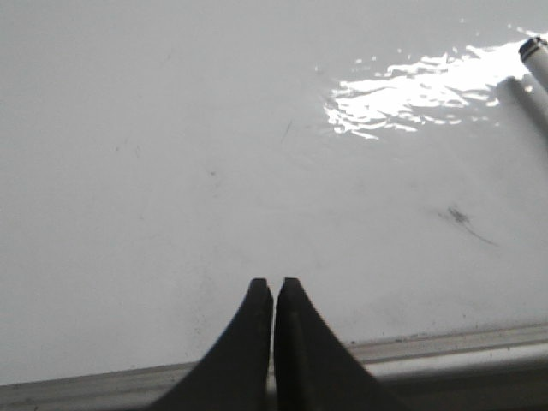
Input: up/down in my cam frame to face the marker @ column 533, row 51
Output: up
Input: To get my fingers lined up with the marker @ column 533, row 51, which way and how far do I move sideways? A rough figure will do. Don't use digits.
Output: right fifteen centimetres
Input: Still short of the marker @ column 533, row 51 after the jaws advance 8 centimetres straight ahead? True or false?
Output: true
